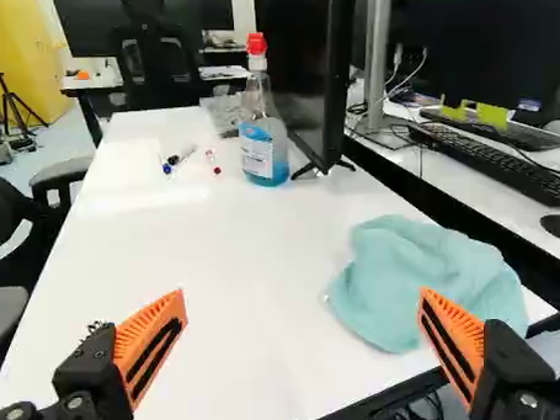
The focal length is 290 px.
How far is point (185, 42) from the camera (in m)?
1.361
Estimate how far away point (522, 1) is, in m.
0.517
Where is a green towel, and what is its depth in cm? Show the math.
Position in the image: (403, 254)
Endpoints: (327, 293), (509, 267)
Apparent size = √((509 − 327)² + (293 − 267)²) = 184 px
Real size ≈ 22.3 cm
Distance from the camera = focal length × real size / apparent size = 290 × 22.3 / 184 = 35.1 cm
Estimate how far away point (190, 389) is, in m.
0.272
